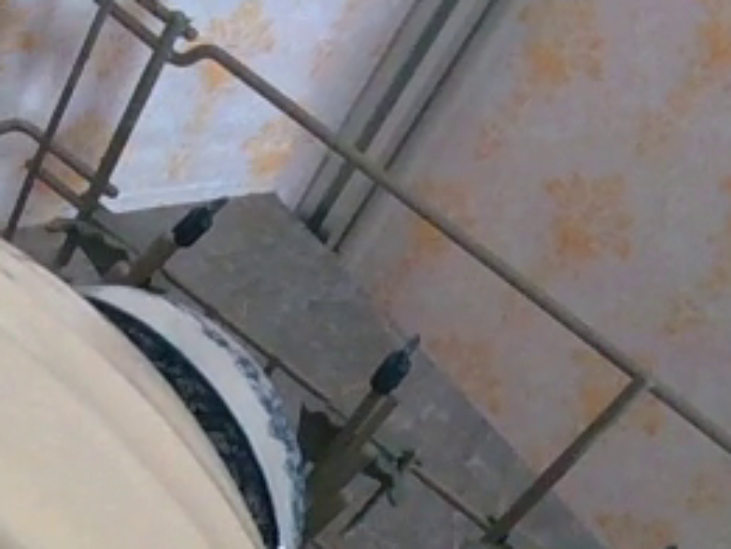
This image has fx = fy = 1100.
Depth of the surface at <642, 485> from the viewer? In cm, please. No need to be exact. Tell me briefly.
Looks like 60 cm.
Depth of the surface at <427, 320> minus depth of the surface at <704, 368>? In cm, please. No need to be exact. Tell me briefly.
10 cm more distance.
In this image, which is closer: the surface at <508, 40> or the surface at <43, 530>? Tell me briefly.
The surface at <43, 530> is closer to the camera.
the depth at the surface at <690, 382>? In cm, please. No need to be exact. Tell me briefly.
Around 57 cm.
Given 100 cm, is the surface at <334, 107> nearer the camera than that?
yep
In the actual world, the surface at <43, 530> is how far from the surface at <690, 382>? In cm, please. No need to be exact. Tell me briefly.
Just about 55 cm.
What's the distance between the surface at <642, 485> and the surface at <508, 40>? In cm, please. No need to be exact. Tell me briefly.
About 25 cm apart.
